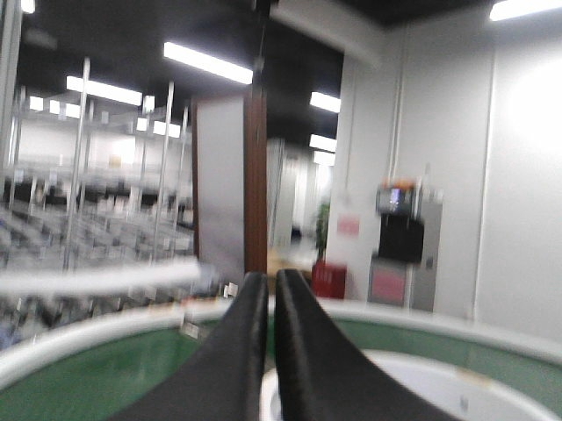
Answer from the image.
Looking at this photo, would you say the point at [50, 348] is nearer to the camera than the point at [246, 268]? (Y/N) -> Y
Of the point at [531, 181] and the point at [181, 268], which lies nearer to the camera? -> the point at [181, 268]
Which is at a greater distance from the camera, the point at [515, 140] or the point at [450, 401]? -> the point at [515, 140]
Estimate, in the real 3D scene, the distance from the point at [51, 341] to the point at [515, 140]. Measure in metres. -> about 3.54 metres
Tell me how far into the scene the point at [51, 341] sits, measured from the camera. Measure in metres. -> about 1.07 metres
